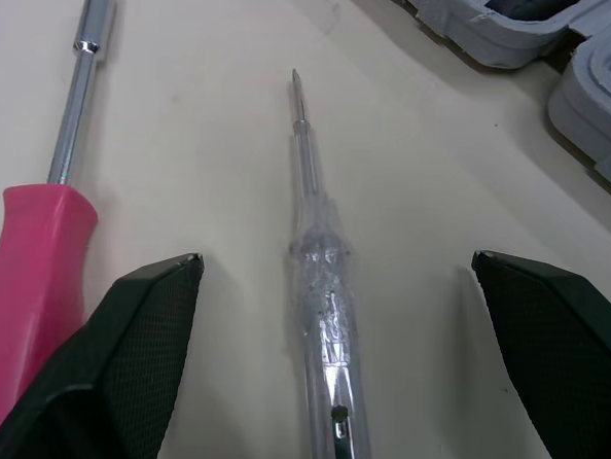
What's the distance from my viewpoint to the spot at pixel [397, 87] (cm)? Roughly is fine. 13 centimeters.
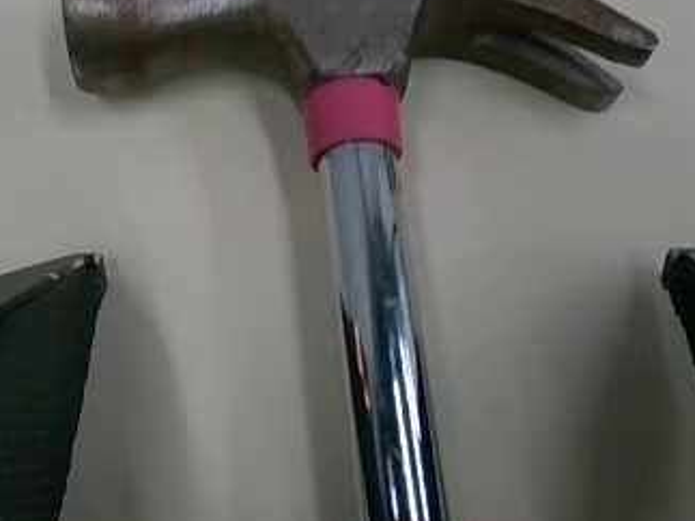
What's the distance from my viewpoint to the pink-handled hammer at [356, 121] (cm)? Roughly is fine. 10 centimeters.
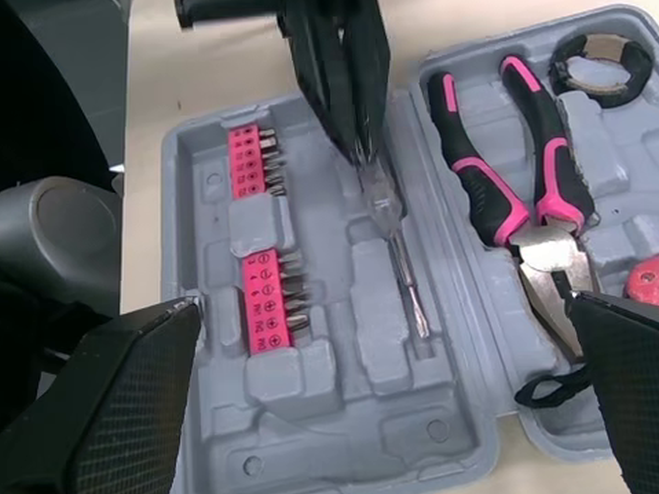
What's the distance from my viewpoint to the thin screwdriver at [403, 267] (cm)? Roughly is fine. 22 centimeters.
